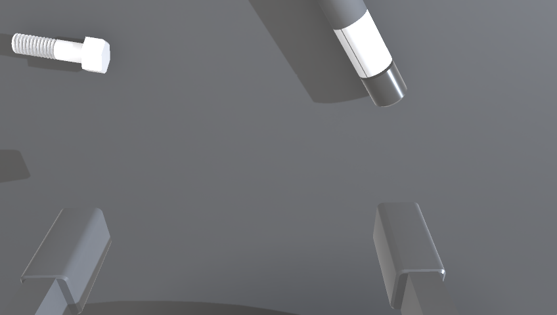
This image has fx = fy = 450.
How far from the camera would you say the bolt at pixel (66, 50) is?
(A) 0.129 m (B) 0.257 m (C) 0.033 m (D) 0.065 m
(A)

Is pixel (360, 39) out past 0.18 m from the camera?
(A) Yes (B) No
(B)

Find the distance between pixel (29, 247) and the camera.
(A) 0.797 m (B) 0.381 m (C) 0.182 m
(C)

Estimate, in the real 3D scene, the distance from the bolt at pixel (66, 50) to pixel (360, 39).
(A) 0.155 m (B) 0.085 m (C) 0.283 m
(B)

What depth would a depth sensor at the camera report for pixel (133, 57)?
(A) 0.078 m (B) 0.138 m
(B)

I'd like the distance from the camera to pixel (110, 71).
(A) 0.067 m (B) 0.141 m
(B)

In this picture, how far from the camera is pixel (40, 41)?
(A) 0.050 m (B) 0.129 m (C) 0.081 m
(B)

